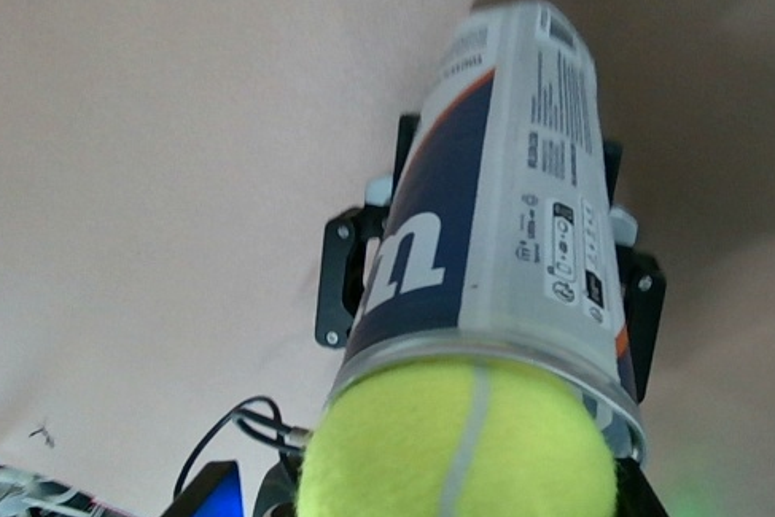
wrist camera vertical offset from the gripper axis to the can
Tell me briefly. Move 55mm up.
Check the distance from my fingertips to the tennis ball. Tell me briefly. 52mm away.
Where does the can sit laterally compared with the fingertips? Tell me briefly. Looks like 18mm to the right.
